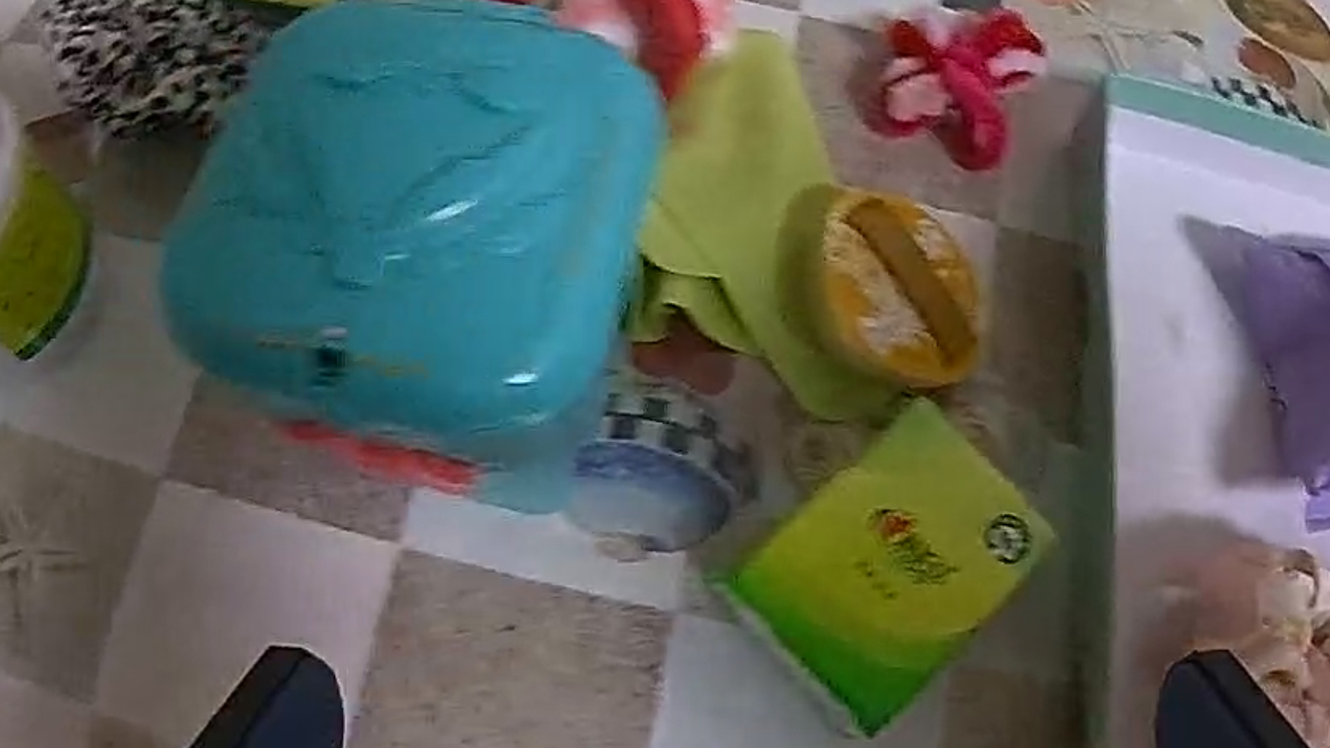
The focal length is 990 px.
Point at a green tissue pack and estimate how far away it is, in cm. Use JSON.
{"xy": [885, 561], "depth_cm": 20.7}
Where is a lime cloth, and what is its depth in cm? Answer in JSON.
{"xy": [748, 174], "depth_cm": 25.5}
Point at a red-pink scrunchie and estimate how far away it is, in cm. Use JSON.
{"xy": [958, 70], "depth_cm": 26.2}
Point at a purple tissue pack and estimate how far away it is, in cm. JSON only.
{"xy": [1329, 352], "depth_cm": 23.6}
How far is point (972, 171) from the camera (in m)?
0.28
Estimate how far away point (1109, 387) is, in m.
0.22
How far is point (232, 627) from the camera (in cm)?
20.5
